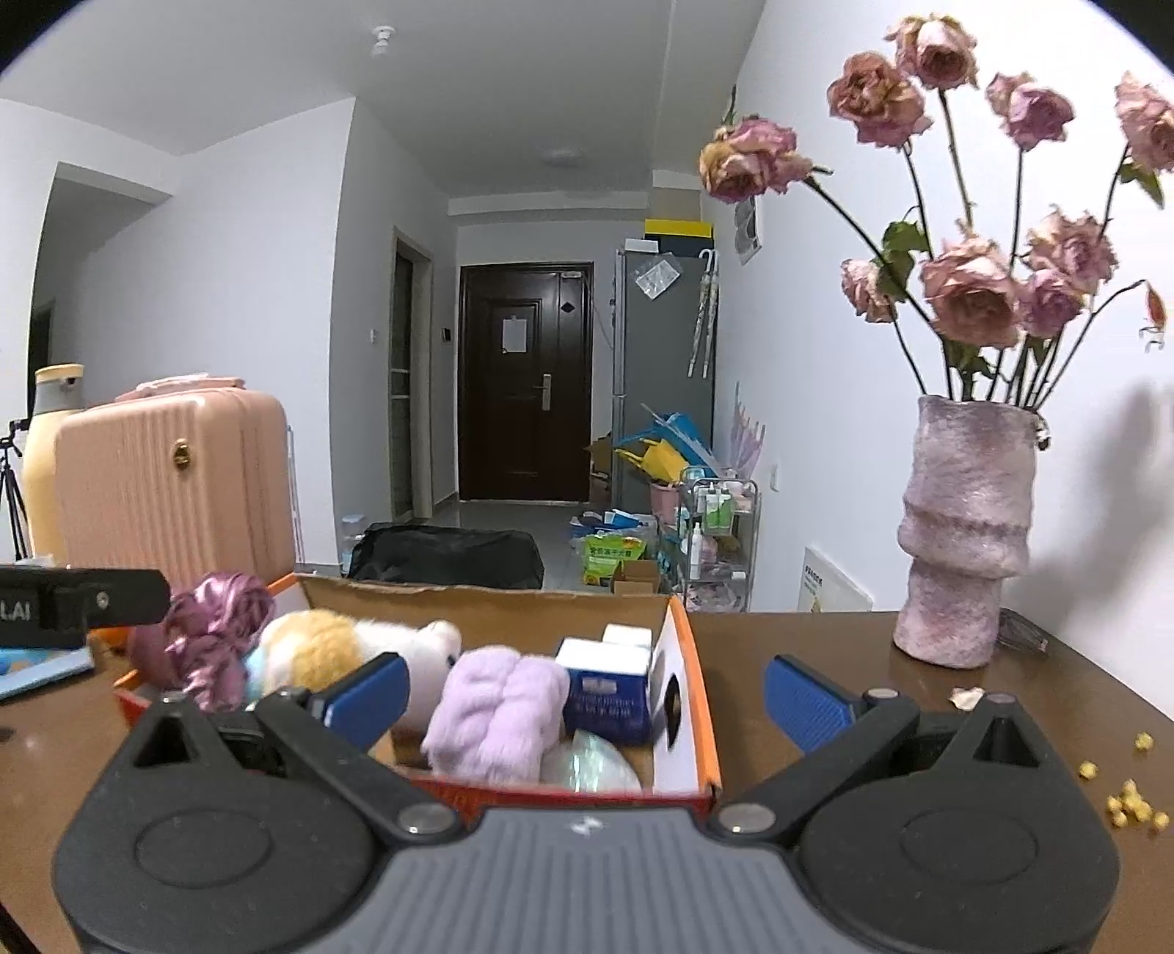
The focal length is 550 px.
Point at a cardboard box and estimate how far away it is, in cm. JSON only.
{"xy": [637, 577], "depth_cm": 217.5}
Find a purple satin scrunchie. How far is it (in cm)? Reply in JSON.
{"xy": [197, 650], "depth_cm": 24.5}
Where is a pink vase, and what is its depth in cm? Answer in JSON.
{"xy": [968, 498], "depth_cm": 37.6}
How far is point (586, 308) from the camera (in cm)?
448.4
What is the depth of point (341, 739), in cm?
7.2
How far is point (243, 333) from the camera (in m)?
2.415
